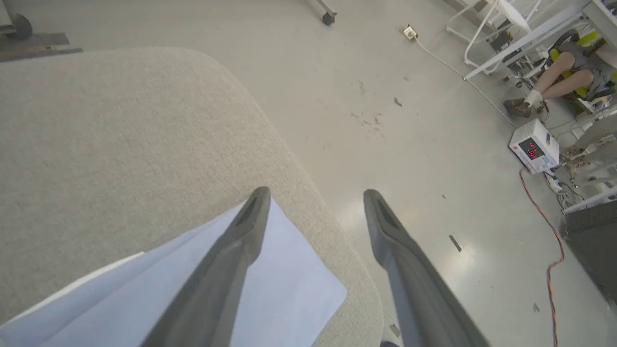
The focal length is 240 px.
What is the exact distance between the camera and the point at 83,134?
0.699 feet

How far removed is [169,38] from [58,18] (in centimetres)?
26.9

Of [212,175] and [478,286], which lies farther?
[478,286]

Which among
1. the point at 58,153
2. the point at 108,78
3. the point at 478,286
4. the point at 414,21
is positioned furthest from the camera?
the point at 414,21

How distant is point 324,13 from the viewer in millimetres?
1145

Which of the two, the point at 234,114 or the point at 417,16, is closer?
the point at 234,114

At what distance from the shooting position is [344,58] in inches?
41.16

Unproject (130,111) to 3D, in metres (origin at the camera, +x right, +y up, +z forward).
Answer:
(-0.186, 0.064, 0.242)

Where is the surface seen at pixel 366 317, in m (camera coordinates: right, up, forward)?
(0.063, -0.158, 0.256)

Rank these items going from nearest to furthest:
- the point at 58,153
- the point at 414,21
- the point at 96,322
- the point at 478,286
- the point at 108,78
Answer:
1. the point at 96,322
2. the point at 58,153
3. the point at 108,78
4. the point at 478,286
5. the point at 414,21

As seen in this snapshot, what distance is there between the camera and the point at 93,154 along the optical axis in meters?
0.210

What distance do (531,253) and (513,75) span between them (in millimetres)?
1609

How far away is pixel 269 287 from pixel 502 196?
129.6cm

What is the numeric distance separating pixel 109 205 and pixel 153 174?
0.142 feet

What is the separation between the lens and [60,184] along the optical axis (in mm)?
189

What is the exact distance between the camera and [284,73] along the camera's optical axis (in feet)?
2.782

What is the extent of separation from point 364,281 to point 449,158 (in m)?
0.979

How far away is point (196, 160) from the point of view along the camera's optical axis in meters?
0.251

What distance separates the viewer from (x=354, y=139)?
0.868 m

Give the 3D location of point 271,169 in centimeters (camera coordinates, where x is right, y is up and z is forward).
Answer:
(-4.4, 0.4, 28.8)

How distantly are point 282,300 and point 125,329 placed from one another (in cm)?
13.5

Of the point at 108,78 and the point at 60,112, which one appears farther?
the point at 108,78

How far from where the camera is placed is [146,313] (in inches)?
7.18
